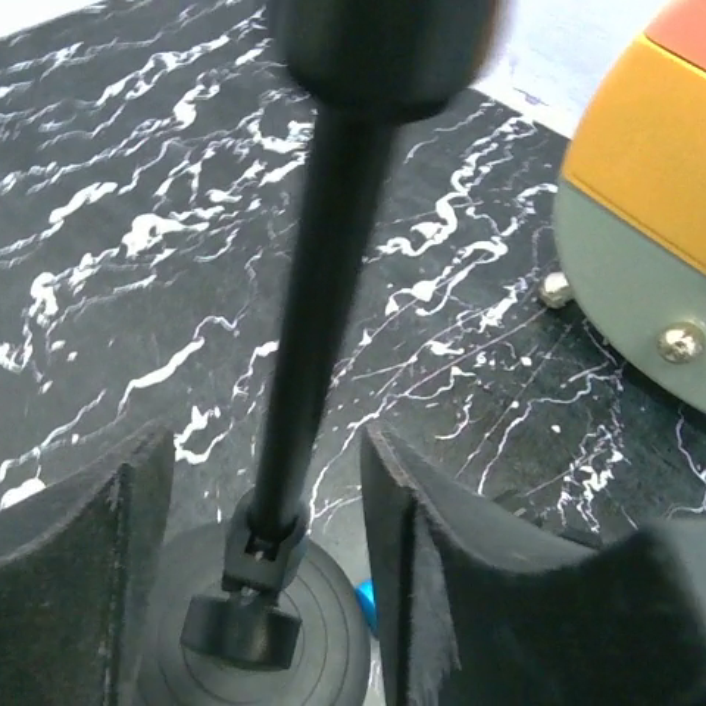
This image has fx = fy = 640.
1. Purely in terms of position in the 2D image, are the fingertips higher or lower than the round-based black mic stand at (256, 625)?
Higher.
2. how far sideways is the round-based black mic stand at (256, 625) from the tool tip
Left 0.1 inches.
